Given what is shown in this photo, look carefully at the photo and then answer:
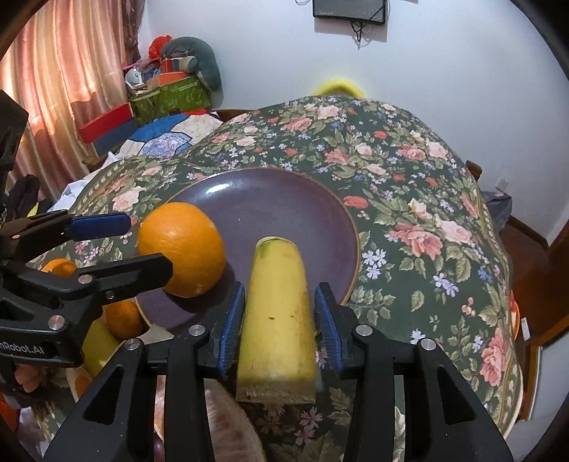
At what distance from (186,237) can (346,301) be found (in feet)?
0.354

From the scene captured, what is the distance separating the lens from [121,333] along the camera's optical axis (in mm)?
115

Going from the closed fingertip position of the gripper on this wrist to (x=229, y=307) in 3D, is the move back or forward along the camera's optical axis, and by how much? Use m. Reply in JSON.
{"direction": "back", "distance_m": 0.036}

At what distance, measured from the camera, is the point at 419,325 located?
131 millimetres

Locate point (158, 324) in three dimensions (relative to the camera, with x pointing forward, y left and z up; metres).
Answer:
(0.129, 0.084, -0.063)

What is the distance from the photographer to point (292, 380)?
3.03 inches

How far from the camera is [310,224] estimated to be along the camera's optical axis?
189 millimetres

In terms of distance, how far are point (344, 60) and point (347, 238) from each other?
1.294 meters

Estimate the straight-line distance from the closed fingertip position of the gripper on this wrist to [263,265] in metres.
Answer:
0.022

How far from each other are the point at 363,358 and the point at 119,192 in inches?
12.65

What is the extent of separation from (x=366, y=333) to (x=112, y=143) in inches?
46.34

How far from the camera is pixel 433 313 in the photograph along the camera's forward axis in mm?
135

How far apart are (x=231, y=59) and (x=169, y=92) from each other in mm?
485

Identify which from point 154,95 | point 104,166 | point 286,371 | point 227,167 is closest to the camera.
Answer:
point 286,371

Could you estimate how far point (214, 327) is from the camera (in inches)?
3.15

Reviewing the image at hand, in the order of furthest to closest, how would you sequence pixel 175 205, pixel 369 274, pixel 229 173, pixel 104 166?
pixel 104 166 → pixel 229 173 → pixel 369 274 → pixel 175 205

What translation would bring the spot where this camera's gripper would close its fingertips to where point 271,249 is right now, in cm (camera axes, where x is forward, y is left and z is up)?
(1.7, 0.6, 2.7)

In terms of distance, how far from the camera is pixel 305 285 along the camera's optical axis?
0.128 meters

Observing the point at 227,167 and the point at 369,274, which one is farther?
the point at 227,167

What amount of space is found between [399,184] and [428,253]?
148 mm

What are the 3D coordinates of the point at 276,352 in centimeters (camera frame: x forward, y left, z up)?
(8.5, 0.1, -5.0)

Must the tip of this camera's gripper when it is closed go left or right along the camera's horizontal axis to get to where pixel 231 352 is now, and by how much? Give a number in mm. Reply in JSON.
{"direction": "left", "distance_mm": 19}

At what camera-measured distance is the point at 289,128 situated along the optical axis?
0.444m

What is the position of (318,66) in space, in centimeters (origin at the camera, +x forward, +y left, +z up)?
(101.1, -23.7, 100.4)

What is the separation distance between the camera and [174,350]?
6.4 centimetres

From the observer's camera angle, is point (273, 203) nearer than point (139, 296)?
No

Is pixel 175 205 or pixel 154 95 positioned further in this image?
pixel 154 95
